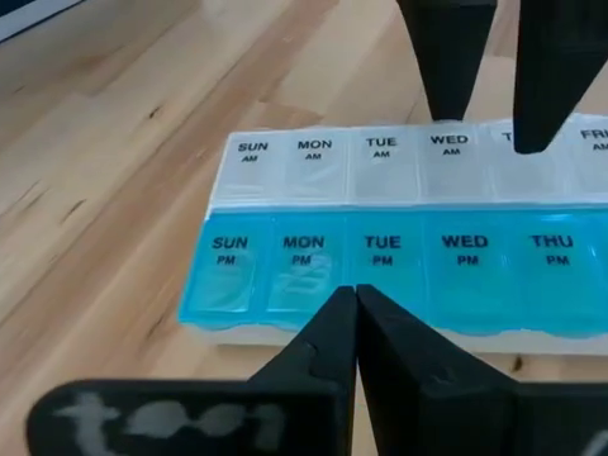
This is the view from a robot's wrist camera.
Camera distance of the point at column 143, row 328? Answer: 17.0 cm
Camera distance of the point at column 309, row 213? Answer: 14.6 cm
Camera distance of the point at column 568, row 222? Answer: 12.8 cm
Camera distance of the point at column 170, row 112? Answer: 25.6 cm
